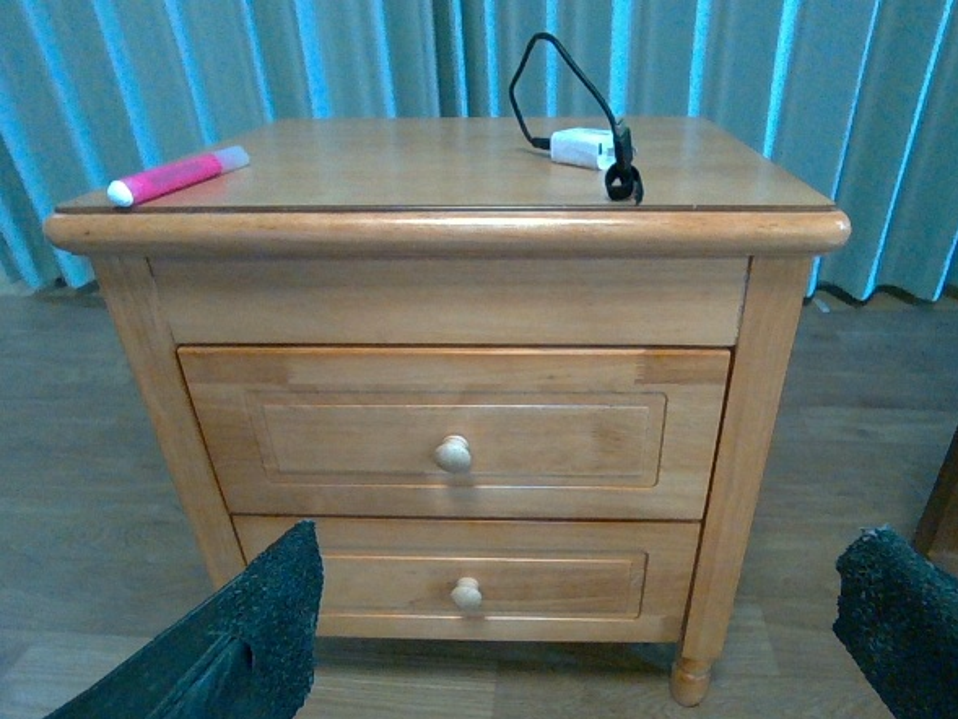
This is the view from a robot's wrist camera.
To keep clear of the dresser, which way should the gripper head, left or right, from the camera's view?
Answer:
right
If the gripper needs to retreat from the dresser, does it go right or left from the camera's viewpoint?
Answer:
right
